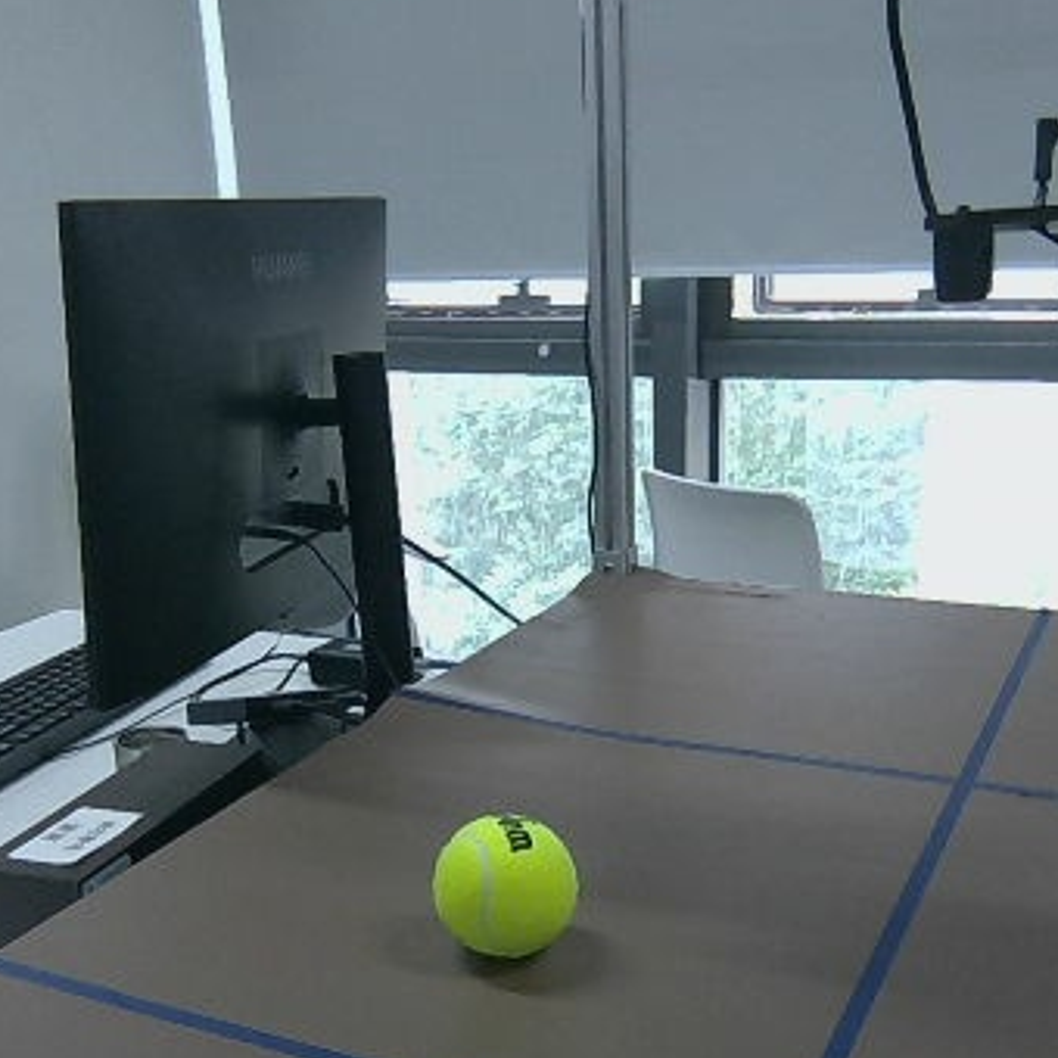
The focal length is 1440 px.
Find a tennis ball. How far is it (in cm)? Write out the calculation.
Pixel: (508, 885)
Opposite edges: (454, 833), (555, 935)
Apparent size = sqrt((555 - 454)^2 + (935 - 833)^2) = 144 px
Physical size ≈ 6.7 cm
Depth = focal length * physical size / apparent size = 1440 * 6.7 / 144 = 67.0 cm
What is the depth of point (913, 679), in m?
1.049
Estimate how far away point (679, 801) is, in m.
0.859
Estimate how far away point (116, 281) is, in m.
0.876
